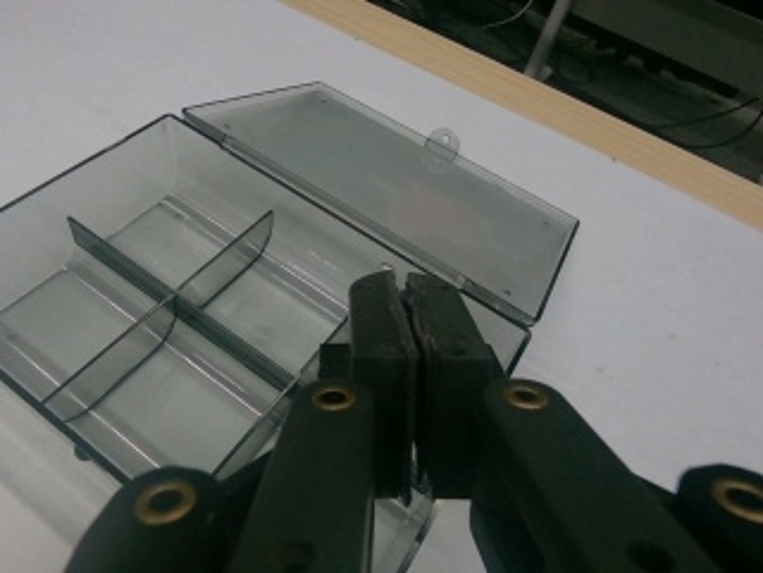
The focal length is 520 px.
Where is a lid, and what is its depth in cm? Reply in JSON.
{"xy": [387, 180], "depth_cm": 29.4}
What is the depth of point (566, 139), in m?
0.347
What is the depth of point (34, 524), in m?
0.168
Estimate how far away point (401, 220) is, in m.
0.276
